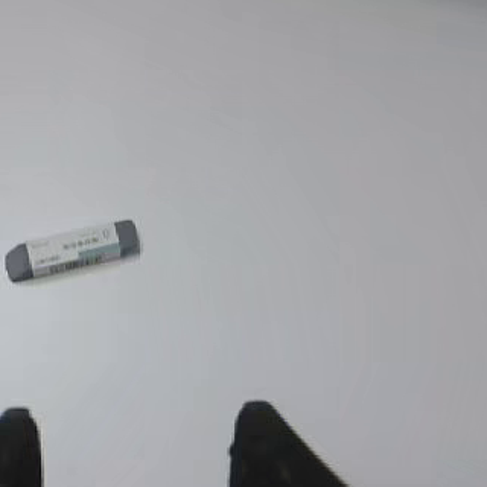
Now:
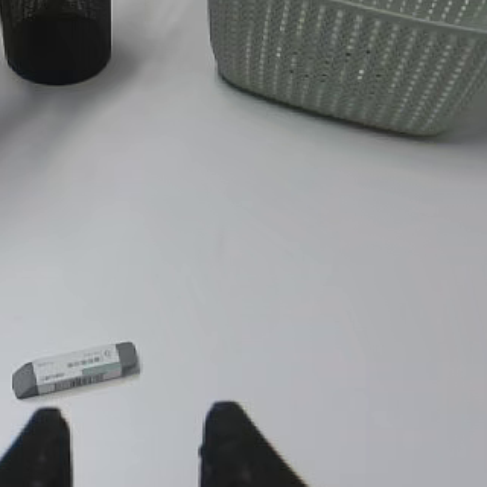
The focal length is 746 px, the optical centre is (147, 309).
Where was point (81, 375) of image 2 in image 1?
[78, 257]
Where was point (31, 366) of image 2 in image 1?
[24, 247]
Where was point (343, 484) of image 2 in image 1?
[347, 374]
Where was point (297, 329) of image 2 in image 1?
[310, 205]
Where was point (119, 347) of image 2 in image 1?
[118, 227]
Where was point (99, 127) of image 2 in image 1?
out of view
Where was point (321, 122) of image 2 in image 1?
out of view
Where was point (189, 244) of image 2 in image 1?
[195, 104]
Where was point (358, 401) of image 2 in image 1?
[369, 285]
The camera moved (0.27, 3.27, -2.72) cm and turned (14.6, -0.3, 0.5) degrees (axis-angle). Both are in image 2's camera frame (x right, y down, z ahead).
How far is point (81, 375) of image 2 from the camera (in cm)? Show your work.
Match in image 1: (78, 257)
Lens distortion: small
With the camera's turn undone = (78, 257) rotated by (-14.6, 0.3, -0.5) degrees = (81, 449)
Shift in y = 449 - 375 = 74 px
Pixels from centre = 449 - 309 = 140 px
Depth = (focal length * move down - pixels from centre * move ahead) / shift = (746 * 3.27 - 140 * (-2.72)) / 74 = (2439.42 - (-380.8)) / 74 = 2820.22 / 74 = 38.1 cm
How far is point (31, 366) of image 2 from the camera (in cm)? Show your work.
Match in image 1: (24, 247)
Lens distortion: small
With the camera's turn undone = (24, 247) rotated by (-14.6, 0.3, -0.5) degrees = (27, 440)
Shift in y = 440 - 366 = 74 px
Pixels from centre = 440 - 309 = 131 px
Depth = (focal length * move down - pixels from centre * move ahead) / shift = (746 * 3.27 - 131 * (-2.72)) / 74 = (2439.42 - (-356.32)) / 74 = 2795.74 / 74 = 37.8 cm
